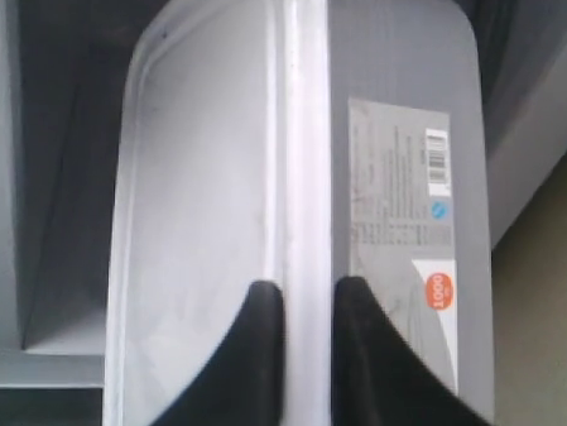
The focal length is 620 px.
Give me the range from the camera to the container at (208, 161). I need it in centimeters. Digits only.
16.0
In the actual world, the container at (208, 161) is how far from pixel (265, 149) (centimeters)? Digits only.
3.4
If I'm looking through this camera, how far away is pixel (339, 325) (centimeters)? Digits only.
10.6
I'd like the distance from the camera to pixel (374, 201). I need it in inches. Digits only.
5.3
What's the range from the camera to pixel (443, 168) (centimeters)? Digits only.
15.0
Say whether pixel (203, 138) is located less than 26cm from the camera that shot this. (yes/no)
Yes
